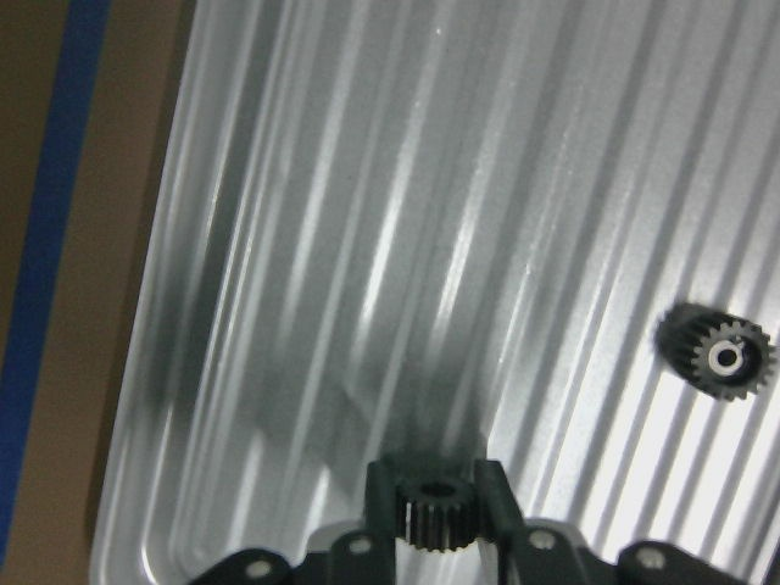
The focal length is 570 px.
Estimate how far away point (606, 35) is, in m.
0.142
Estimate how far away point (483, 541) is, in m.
0.114
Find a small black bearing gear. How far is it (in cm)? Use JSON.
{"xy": [719, 350], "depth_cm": 14.4}
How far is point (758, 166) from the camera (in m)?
0.147
